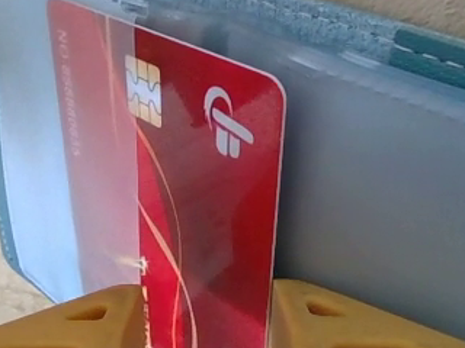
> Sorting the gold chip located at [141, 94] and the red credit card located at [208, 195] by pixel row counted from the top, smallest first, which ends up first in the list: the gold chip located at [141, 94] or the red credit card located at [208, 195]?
the gold chip
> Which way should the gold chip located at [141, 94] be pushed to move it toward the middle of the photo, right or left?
right
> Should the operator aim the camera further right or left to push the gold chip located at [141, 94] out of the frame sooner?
right
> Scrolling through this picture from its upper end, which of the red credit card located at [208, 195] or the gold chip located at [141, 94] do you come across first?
the gold chip
